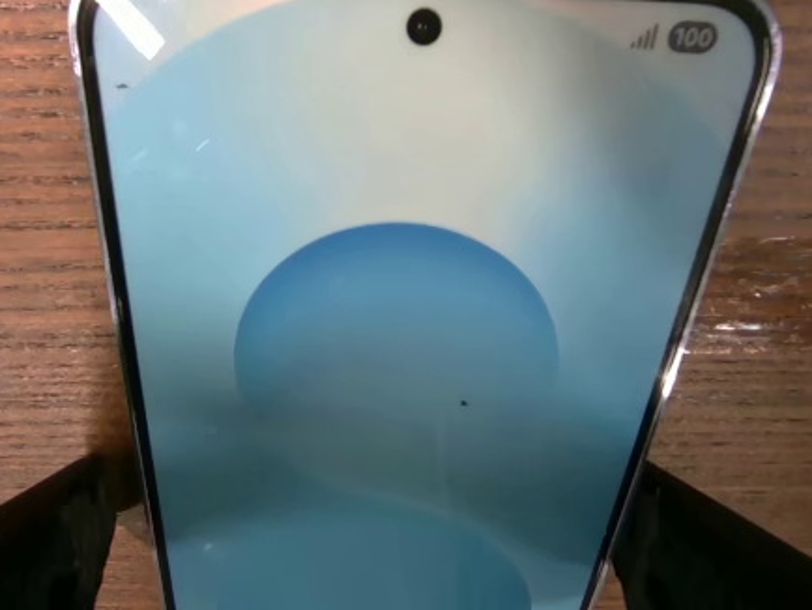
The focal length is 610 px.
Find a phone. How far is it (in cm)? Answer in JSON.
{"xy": [418, 150], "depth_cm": 6.4}
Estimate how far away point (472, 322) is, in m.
0.073
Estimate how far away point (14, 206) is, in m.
0.077
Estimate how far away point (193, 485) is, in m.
0.086
